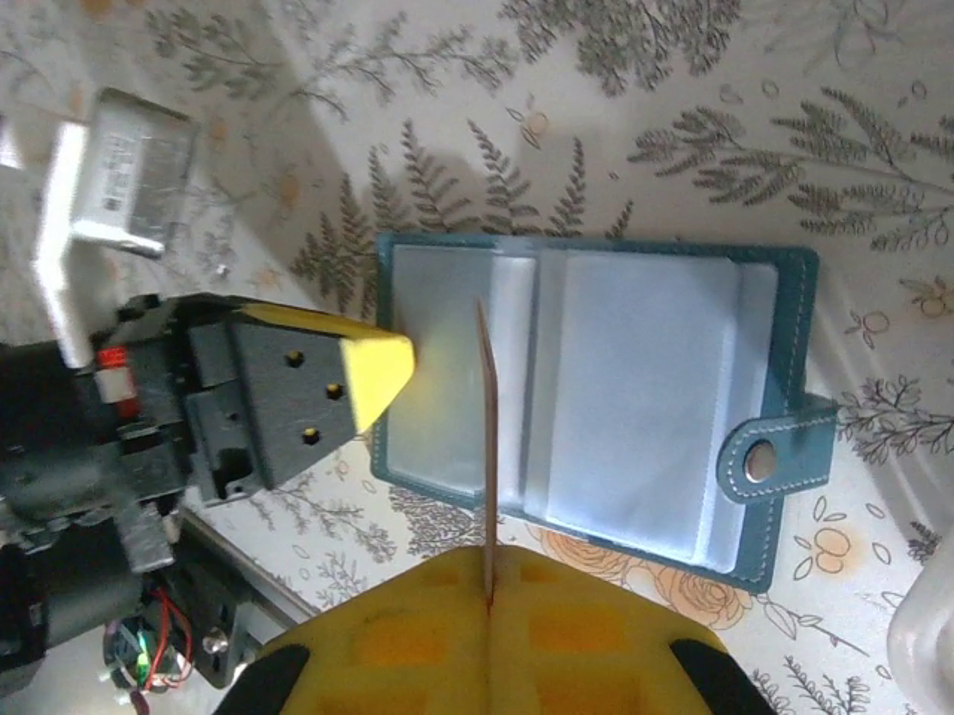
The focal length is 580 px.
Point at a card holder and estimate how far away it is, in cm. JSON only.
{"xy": [650, 358], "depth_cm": 18.1}
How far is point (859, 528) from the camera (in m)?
0.163
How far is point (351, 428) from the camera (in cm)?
20.3
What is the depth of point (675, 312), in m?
0.177
